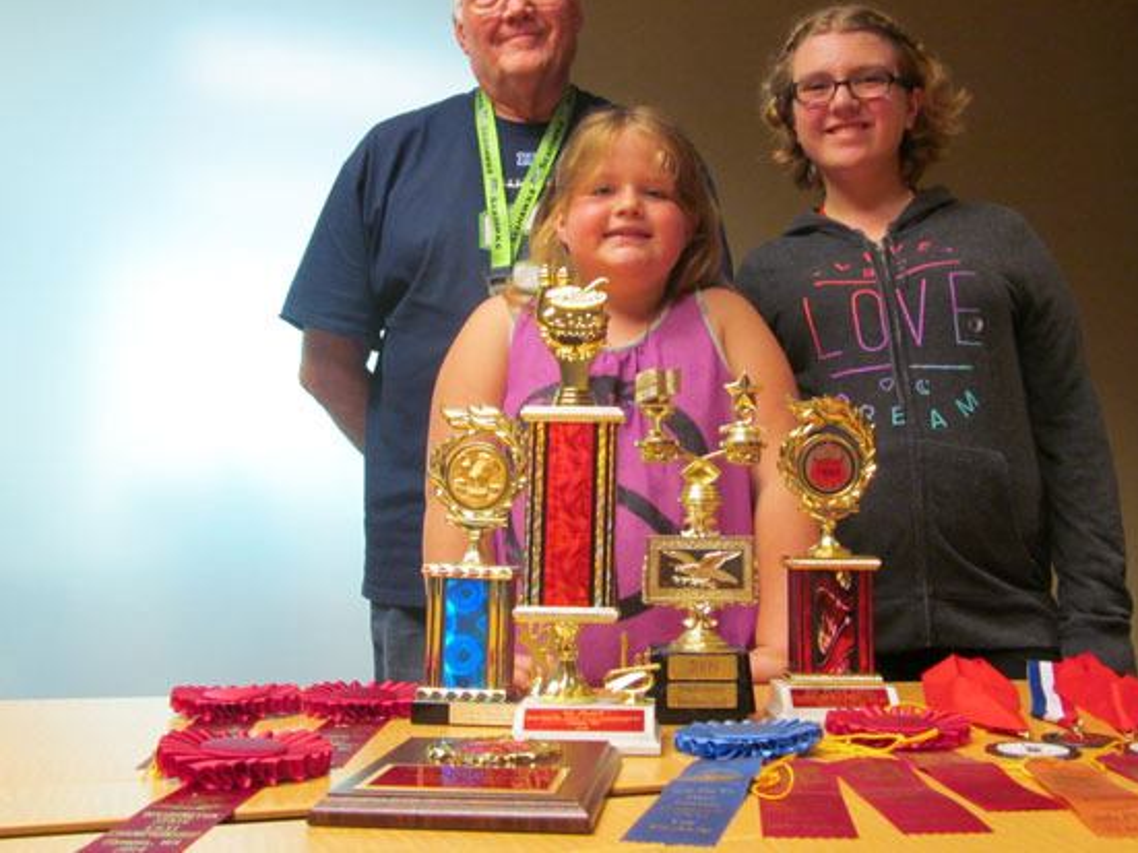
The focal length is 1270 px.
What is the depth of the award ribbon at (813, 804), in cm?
87.1
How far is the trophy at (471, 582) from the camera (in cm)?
119.8
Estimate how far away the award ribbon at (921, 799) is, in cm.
89.9
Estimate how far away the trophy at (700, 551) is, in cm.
120.8
